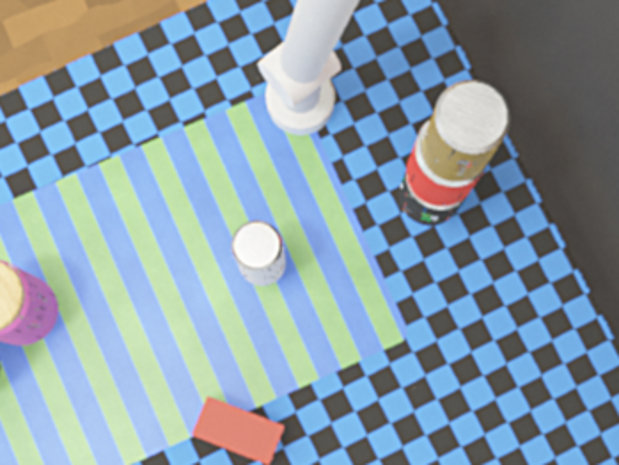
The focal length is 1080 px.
What is the depth value of the point at (7,103) in meters? Format: JSON
Answer:
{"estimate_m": 1.287}
What is the depth value of the can at (465,130) in meters? Format: JSON
Answer:
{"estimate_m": 0.928}
What is the depth value of the block at (238,430) in meters? Format: JSON
Answer:
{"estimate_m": 1.175}
What is the depth value of the point at (421,203) in meters? Format: JSON
Answer:
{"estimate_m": 1.159}
What is the depth value of the point at (442,206) in meters? Format: JSON
Answer:
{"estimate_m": 1.155}
What is the depth value of the point at (270,112) in meters? Format: JSON
Answer:
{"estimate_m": 1.262}
What's the depth to the point at (34,284) in meters? Format: JSON
Answer:
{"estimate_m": 1.149}
distance from camera to the point at (197,23) in meters? Format: JSON
Answer:
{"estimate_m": 1.304}
